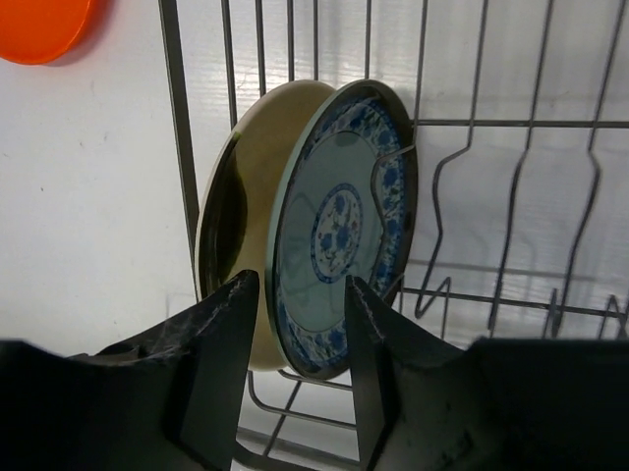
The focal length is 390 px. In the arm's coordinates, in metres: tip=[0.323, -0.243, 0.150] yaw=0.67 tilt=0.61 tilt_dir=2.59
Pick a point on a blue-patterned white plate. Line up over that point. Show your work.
Blue-patterned white plate: at (340, 231)
Where the gripper would land: (322, 248)
Error right in the image ~ 0.005 m
Error up in the image ~ 0.003 m
Image right, in the arm's axes = (cos(yaw), sin(yaw)) = (cos(0.67), sin(0.67)) = (0.784, 0.621)
Image up, in the arm's axes = (-sin(yaw), cos(yaw)) = (-0.621, 0.784)
Move = error right * image right + error up * image up = 0.005 * (0.784, 0.621) + 0.003 * (-0.621, 0.784) = (0.002, 0.005) m
New position = tip + move = (0.323, -0.243) + (0.002, 0.005) = (0.325, -0.238) m
Length of the move = sqrt(0.002**2 + 0.005**2) = 0.005 m
Lined up already (within 0.02 m)? 0.005 < 0.02, so yes
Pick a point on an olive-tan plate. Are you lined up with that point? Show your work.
Olive-tan plate: at (240, 226)
Where the gripper would land: (322, 248)
Error right in the image ~ -0.027 m
Error up in the image ~ 0.018 m
Image right, in the arm's axes = (cos(yaw), sin(yaw)) = (cos(0.67), sin(0.67)) = (0.784, 0.621)
Image up, in the arm's axes = (-sin(yaw), cos(yaw)) = (-0.621, 0.784)
Move = error right * image right + error up * image up = -0.027 * (0.784, 0.621) + 0.018 * (-0.621, 0.784) = (-0.032, -0.003) m
New position = tip + move = (0.323, -0.243) + (-0.032, -0.003) = (0.291, -0.246) m
Length of the move = sqrt((-0.032)**2 + (-0.003)**2) = 0.032 m
Lined up (within 0.02 m)? 0.032 >= 0.02, so no
